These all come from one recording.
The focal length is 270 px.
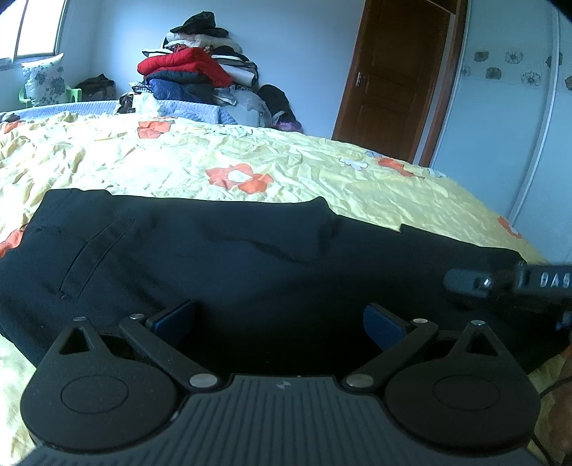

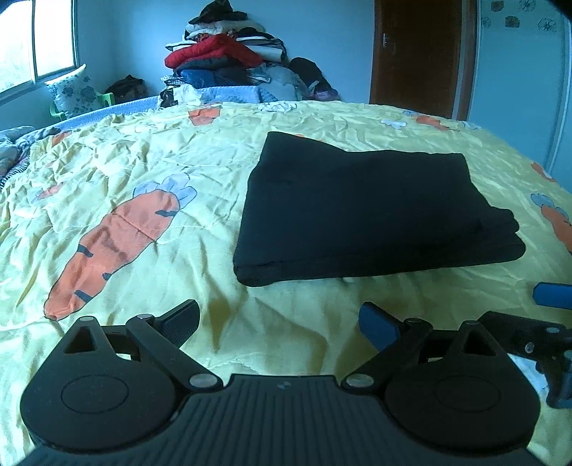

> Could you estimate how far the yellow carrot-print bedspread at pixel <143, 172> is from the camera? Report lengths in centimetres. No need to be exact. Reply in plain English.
Close to 33 cm.
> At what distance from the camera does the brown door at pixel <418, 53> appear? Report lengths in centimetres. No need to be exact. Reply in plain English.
That's 166 cm.
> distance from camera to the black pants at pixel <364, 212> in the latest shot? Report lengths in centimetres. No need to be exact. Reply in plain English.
Estimated at 21 cm.
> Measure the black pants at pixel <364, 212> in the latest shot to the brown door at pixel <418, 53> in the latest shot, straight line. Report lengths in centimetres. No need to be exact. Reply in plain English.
241 cm or so.
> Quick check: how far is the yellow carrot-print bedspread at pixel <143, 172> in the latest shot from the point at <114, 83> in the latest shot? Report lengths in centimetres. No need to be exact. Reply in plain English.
262 cm or so.
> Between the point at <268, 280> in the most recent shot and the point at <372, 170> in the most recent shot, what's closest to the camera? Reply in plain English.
It looks like the point at <268, 280> in the most recent shot is nearer.
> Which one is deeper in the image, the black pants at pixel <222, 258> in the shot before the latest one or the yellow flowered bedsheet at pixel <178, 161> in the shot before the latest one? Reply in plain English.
The yellow flowered bedsheet is further.
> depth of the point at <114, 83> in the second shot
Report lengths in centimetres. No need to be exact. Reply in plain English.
Roughly 189 cm from the viewpoint.
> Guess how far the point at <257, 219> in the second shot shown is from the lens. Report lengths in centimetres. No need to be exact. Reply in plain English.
21 cm.
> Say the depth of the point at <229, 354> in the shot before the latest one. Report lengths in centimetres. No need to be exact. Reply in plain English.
Looks like 12 cm.
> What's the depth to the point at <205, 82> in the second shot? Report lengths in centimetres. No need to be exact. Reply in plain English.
Looks like 140 cm.
